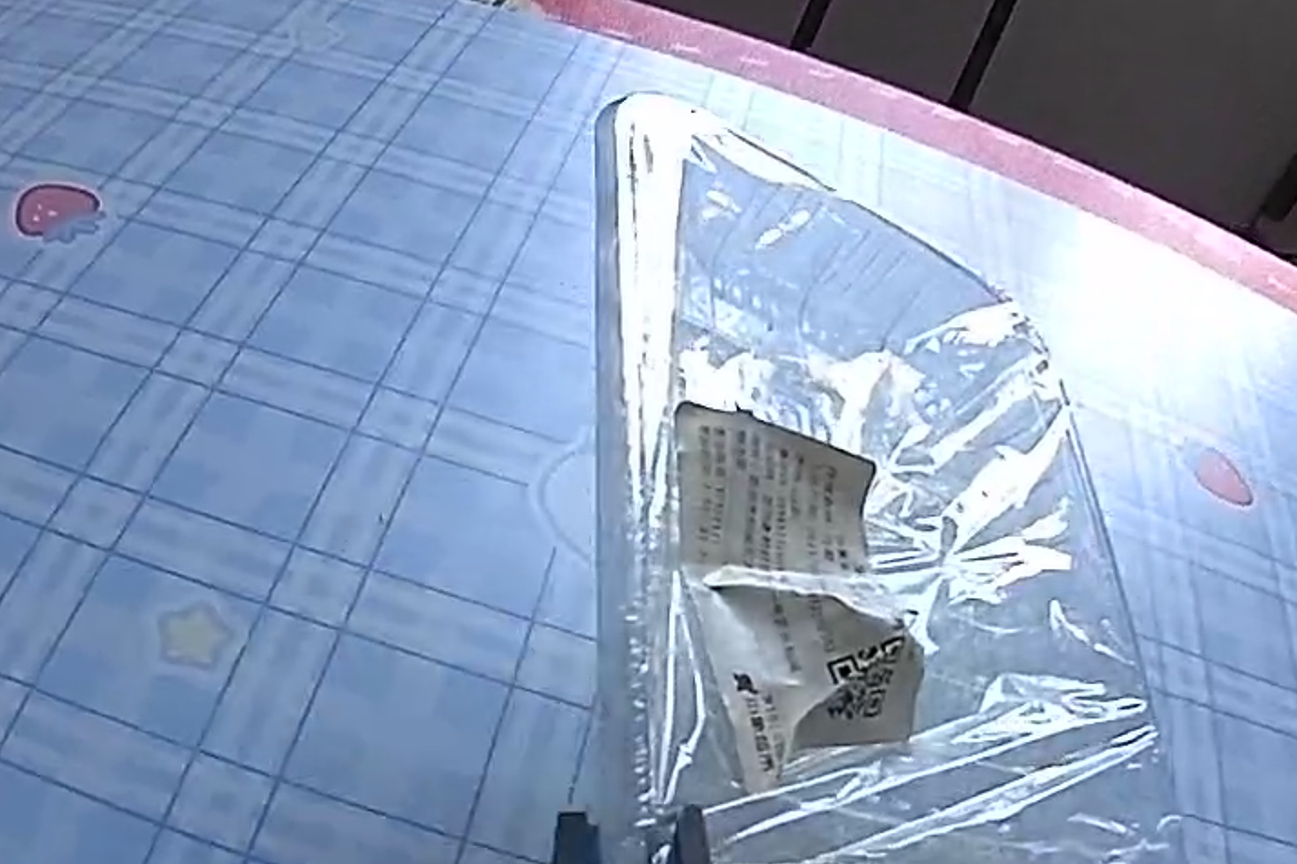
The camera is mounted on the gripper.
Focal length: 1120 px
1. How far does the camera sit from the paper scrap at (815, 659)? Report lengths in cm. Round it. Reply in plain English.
Looks like 15 cm.
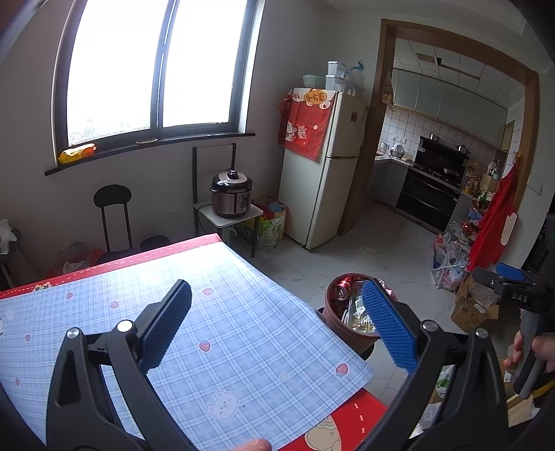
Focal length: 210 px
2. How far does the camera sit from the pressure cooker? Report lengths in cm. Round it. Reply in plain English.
Looks like 128 cm.
